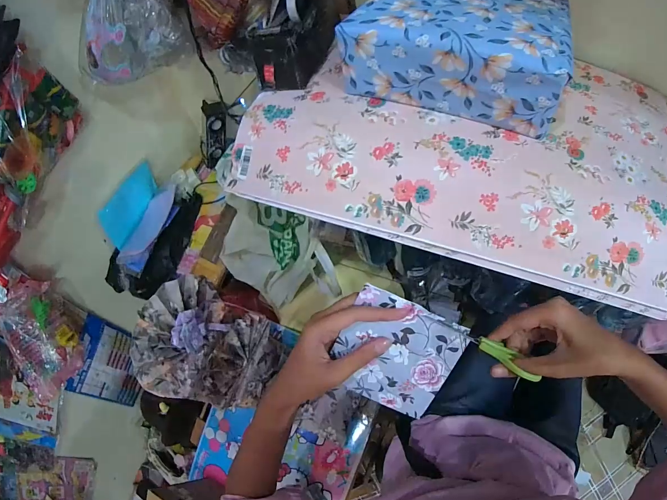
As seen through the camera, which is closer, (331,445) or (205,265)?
(331,445)

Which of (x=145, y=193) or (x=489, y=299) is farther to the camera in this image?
(x=145, y=193)

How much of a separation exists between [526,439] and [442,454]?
0.143 meters

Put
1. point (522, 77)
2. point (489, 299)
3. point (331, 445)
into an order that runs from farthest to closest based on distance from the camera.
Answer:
point (331, 445)
point (489, 299)
point (522, 77)

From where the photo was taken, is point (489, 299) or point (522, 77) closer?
point (522, 77)

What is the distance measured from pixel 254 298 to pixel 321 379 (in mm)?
700

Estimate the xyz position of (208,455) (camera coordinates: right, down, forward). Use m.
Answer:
(-0.313, 0.450, 0.643)

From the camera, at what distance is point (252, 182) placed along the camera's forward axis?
1.195 feet

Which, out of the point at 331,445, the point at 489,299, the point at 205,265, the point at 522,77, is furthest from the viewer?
the point at 205,265

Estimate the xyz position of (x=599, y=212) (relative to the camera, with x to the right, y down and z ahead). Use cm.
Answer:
(23.1, -3.5, 23.5)

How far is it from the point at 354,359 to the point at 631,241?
0.911 feet

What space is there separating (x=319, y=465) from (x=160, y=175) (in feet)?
2.823

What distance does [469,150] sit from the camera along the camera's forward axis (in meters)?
0.282

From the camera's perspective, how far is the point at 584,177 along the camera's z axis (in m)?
0.247

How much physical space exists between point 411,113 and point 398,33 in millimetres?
86

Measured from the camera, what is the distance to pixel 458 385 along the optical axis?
0.493 m

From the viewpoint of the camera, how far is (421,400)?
0.969 feet

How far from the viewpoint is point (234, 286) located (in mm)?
947

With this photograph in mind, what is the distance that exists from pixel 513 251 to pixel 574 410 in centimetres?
46.8

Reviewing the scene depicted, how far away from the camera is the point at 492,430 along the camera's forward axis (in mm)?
422

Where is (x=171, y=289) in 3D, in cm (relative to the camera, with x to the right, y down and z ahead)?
(-26.0, 6.1, 49.9)

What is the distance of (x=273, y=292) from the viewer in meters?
0.800

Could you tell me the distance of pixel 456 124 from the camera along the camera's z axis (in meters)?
0.298
